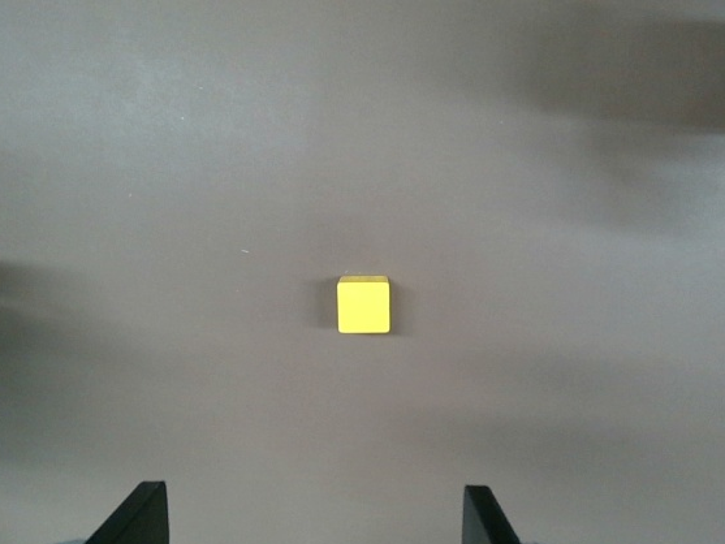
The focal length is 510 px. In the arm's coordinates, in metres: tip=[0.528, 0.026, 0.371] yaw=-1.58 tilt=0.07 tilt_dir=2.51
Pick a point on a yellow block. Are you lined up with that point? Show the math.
Yellow block: at (363, 293)
Where the gripper would land: (353, 316)
Error right in the picture ≈ 0.010 m
Error up in the picture ≈ 0.022 m
Picture right, in the arm's axes = (cos(yaw), sin(yaw)) = (cos(-1.58), sin(-1.58)) = (-0.009, -1.000)
Picture up, in the arm's axes = (-sin(yaw), cos(yaw)) = (1.000, -0.009)
Move = error right × picture right + error up × picture up = 0.010 × (-0.009, -1.000) + 0.022 × (1.000, -0.009) = (0.022, -0.010) m
New position = tip + move = (0.528, 0.026) + (0.022, -0.010) = (0.550, 0.016) m
Distance to move = √(0.022² + (-0.010)²) = 0.024 m
Lined up (within 0.02 m)? 0.024 ≥ 0.02, so no
